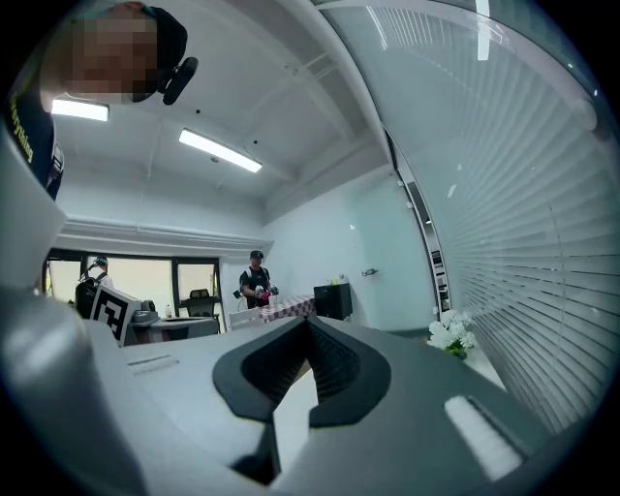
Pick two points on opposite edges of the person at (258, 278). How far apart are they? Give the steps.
Real size ≈ 51.4 cm
Opposite edges: (239, 286), (269, 274)
Size in the image = √((269 - 239)² + (286 - 274)²) = 32 px
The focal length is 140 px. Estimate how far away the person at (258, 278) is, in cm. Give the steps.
Distance = focal length × real size / size in the image = 140 × 51.4 / 32 = 224.9 cm
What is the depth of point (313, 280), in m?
2.612
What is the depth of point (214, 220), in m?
2.741
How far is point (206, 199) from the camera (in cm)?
267.0
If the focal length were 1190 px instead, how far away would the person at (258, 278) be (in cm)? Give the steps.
Distance = focal length × real size / size in the image = 1190 × 51.4 / 32 = 1911.4 cm
